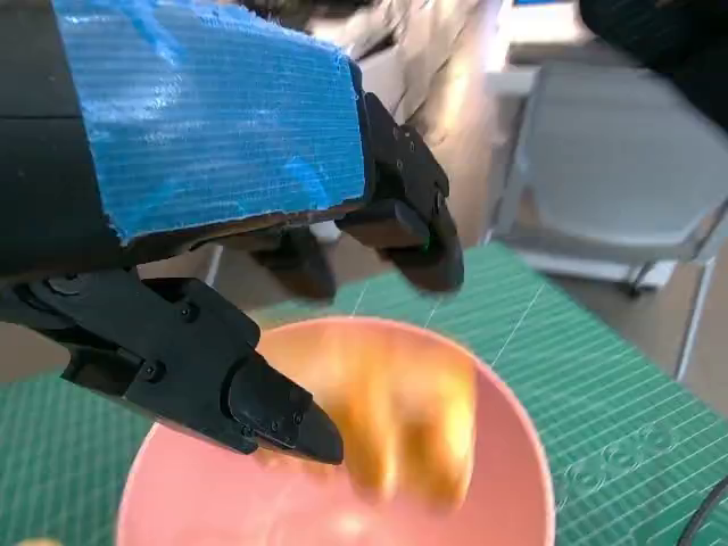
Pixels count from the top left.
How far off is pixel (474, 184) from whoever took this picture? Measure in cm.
176.8 cm from the camera.

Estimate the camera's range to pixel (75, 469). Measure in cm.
31.6 cm.

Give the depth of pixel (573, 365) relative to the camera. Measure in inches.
About 14.8 in.

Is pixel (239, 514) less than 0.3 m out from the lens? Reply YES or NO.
YES.

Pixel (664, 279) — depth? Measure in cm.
136.0 cm or so.

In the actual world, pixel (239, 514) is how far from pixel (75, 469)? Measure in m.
It comes to 0.152 m.

